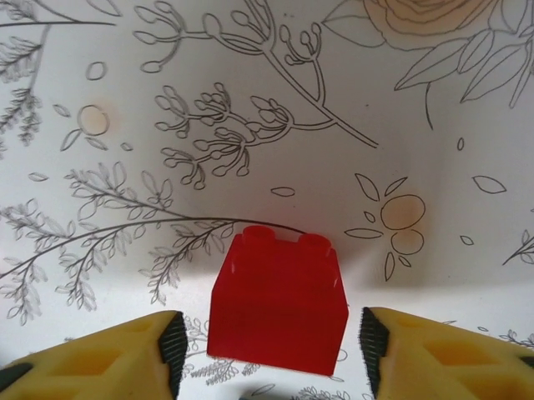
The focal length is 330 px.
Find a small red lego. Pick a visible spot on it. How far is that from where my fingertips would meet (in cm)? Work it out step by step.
Where the fingertips would meet: pixel (273, 323), depth: about 9.3 cm
Small red lego: pixel (277, 308), depth: about 7.3 cm
Forward = object depth - fingertip depth = 7.3 - 9.3 = -2.0 cm
Right of the fingertips: about 0.1 cm
Down from the fingertips: about -1.1 cm
Total distance = sqrt(forward^2 + right^2 + down^2) = sqrt((-2.0)^2 + 0.1^2 + (-1.1)^2) = 2.3 cm
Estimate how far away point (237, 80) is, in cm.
8.7
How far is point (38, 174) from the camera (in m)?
0.101
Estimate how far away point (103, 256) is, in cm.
10.9
